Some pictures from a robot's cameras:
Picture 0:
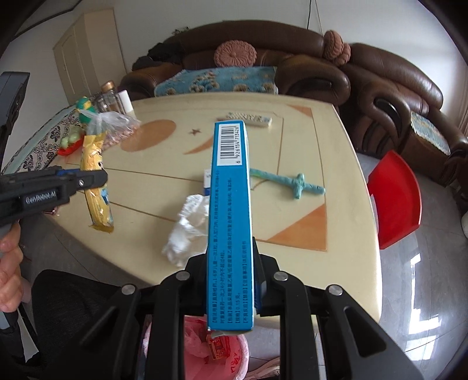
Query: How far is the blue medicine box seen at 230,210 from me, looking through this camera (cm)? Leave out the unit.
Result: 7.7
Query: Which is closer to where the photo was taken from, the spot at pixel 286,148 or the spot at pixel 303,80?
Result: spot at pixel 286,148
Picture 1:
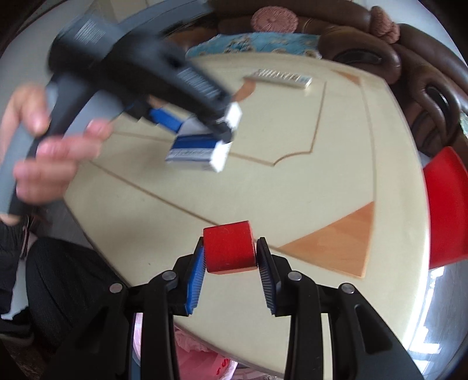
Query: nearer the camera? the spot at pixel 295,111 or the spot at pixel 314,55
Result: spot at pixel 295,111
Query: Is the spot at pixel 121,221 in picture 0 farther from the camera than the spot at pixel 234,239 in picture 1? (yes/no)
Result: Yes.
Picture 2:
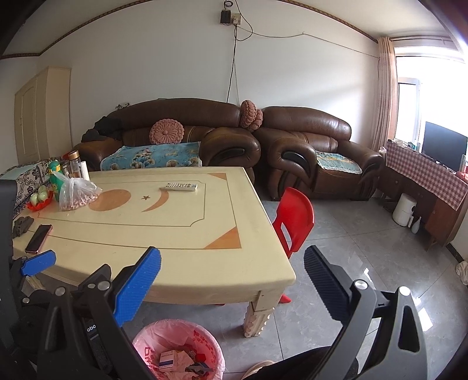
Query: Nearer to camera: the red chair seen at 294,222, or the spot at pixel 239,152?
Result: red chair seen at 294,222
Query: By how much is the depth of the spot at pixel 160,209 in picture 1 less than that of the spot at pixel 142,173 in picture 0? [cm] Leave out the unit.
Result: 17.3
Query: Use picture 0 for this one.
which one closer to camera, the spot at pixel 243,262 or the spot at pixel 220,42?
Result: spot at pixel 243,262
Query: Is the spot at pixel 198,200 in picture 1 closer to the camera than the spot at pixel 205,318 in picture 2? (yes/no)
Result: Yes.
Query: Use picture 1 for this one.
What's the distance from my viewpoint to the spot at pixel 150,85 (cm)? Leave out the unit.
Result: 8.5
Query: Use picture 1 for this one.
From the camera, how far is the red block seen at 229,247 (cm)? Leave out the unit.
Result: 10.7
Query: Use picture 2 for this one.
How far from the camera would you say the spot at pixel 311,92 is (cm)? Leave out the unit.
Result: 197.0
